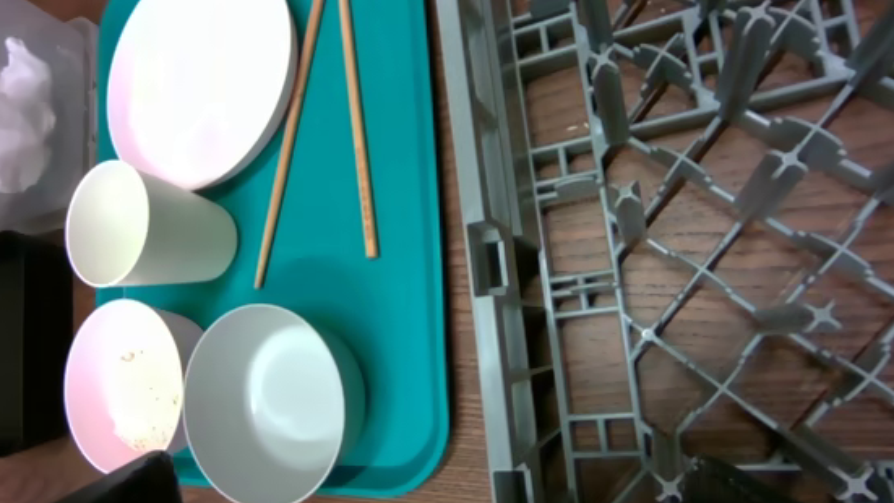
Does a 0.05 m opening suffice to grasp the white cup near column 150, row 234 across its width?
No
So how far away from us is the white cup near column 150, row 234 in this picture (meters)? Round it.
Roughly 0.30 m.
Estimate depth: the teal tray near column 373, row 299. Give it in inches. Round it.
13 in, roughly.
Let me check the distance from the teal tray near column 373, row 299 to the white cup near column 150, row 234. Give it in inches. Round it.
Just about 5 in.
